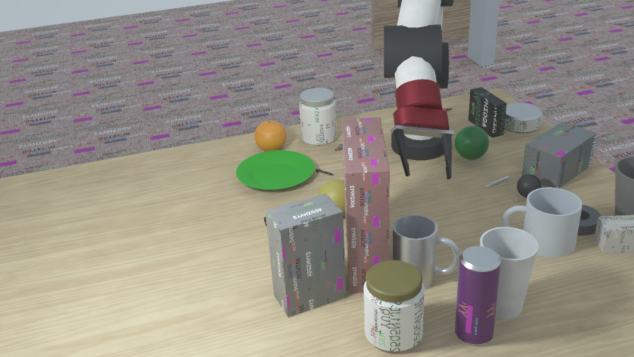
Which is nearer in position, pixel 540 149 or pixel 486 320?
pixel 486 320

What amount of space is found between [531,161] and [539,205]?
16.3 centimetres

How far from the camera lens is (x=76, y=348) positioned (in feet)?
3.331

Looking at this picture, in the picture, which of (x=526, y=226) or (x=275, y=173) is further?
(x=275, y=173)

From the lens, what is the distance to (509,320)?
102.0 cm

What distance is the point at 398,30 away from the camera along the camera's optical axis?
120.2 cm

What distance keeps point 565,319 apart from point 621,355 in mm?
91

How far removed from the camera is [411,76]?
1182 mm

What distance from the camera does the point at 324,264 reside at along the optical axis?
1.031 metres

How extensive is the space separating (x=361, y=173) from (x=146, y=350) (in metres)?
0.389

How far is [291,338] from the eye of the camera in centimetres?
101.0

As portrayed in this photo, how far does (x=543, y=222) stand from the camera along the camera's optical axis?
1.115 metres

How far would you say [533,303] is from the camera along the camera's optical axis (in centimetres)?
104.9

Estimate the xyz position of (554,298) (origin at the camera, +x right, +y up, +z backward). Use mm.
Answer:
(349, -176, -1056)

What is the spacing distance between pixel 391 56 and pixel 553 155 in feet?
1.152

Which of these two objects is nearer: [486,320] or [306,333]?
[486,320]

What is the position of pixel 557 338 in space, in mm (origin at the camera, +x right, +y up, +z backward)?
(330, -219, -985)
